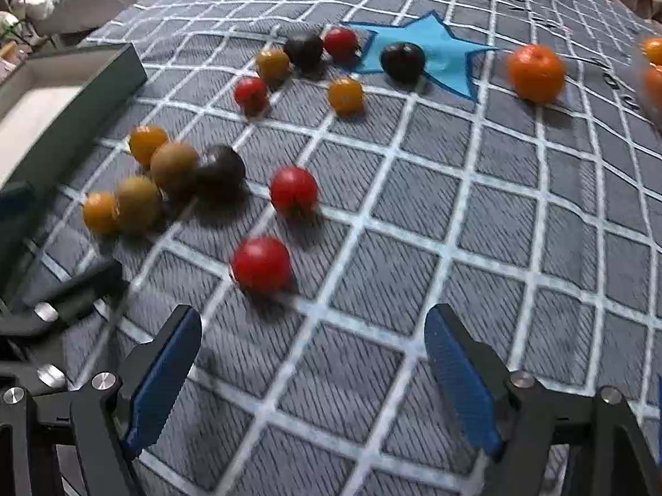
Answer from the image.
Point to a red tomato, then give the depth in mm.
(260,264), 123 mm
